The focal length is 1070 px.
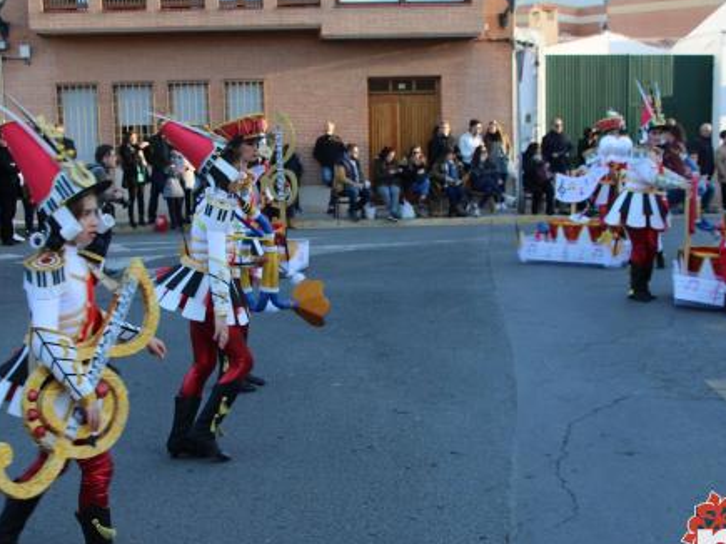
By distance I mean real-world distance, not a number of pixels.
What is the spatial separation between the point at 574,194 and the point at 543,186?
7.29 metres

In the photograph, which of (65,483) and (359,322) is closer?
(65,483)

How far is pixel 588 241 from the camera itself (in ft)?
44.7

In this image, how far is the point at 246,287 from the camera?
24.9 ft

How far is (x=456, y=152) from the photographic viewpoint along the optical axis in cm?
2173

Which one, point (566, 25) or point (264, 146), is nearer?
point (264, 146)

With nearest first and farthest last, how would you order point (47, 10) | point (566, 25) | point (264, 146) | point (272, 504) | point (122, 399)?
point (122, 399)
point (272, 504)
point (264, 146)
point (47, 10)
point (566, 25)

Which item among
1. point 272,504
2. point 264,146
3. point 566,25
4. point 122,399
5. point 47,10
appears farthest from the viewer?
point 566,25

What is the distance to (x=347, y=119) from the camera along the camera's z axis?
22.6 meters

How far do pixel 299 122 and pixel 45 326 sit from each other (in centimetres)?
1882

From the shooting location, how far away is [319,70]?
22469mm

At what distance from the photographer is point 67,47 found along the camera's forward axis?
22.0 m

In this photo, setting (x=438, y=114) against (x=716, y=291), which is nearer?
(x=716, y=291)

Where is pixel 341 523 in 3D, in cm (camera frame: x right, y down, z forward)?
(-10, 118, 502)

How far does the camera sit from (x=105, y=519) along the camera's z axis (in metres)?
4.31

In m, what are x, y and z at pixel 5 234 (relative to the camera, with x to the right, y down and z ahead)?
(-5.64, -0.59, 16.69)

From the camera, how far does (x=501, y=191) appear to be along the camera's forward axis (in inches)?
848

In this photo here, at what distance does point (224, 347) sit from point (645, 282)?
6.22 metres

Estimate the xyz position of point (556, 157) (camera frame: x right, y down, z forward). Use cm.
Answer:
(378, -224, 2118)

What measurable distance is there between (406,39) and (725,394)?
1619 cm

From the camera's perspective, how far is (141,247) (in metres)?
16.2

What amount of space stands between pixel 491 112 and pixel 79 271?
19.2 meters

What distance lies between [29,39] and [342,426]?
58.4 ft
